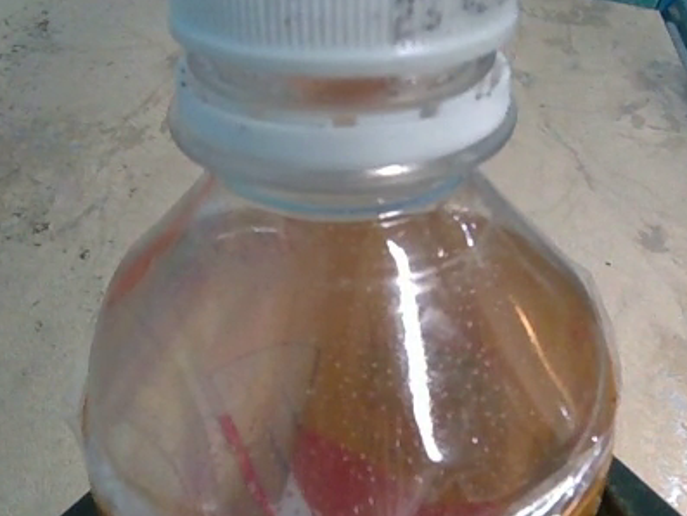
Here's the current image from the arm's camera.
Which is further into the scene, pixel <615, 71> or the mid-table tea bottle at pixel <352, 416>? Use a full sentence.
Of the two, pixel <615, 71> and the mid-table tea bottle at pixel <352, 416>, the farther is pixel <615, 71>.

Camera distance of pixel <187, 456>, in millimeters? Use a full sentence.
The distance between the lens and pixel <187, 456> is 63 millimetres.

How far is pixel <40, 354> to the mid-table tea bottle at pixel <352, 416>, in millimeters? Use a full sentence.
Measured point to point, pixel <40, 354> and the mid-table tea bottle at pixel <352, 416> are 211 millimetres apart.

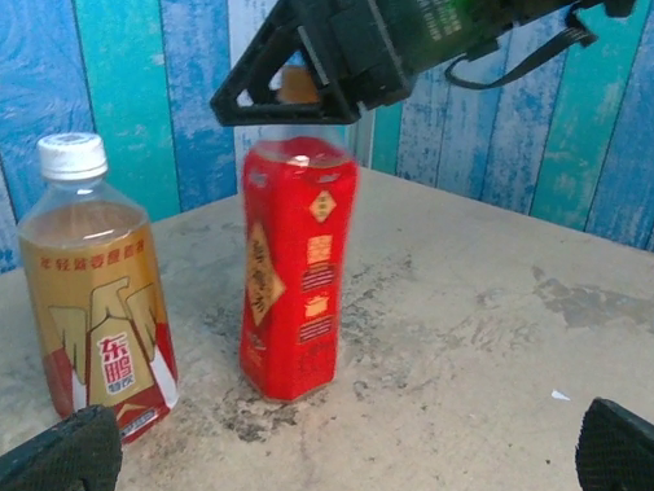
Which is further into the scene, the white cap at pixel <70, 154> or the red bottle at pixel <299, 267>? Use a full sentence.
Of the two, the white cap at pixel <70, 154> and the red bottle at pixel <299, 267>, the farther is the red bottle.

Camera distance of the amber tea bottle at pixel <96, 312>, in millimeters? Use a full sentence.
The distance between the lens and the amber tea bottle at pixel <96, 312> is 270 millimetres.

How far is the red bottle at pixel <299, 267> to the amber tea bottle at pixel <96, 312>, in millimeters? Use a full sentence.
Measured point to point, the red bottle at pixel <299, 267> and the amber tea bottle at pixel <96, 312> are 114 millimetres apart.

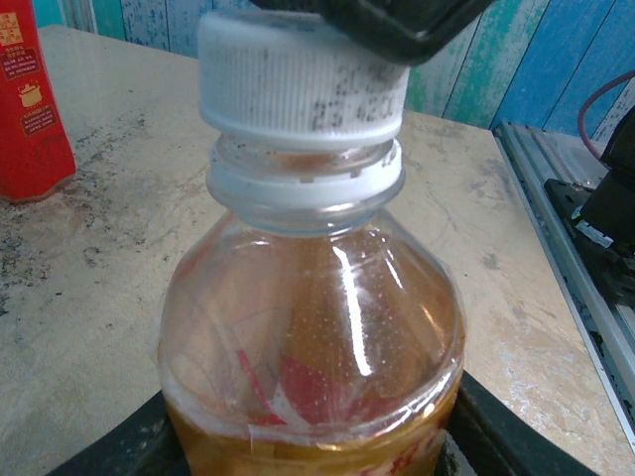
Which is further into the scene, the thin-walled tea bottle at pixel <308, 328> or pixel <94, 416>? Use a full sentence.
Of the two, the thin-walled tea bottle at pixel <308, 328> and pixel <94, 416>, the farther is pixel <94, 416>.

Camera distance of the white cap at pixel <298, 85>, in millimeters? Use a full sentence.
The distance between the lens and the white cap at pixel <298, 85> is 44 millimetres.

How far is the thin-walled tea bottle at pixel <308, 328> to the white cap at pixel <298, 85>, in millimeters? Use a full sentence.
Measured point to point, the thin-walled tea bottle at pixel <308, 328> and the white cap at pixel <298, 85> are 35 millimetres apart.

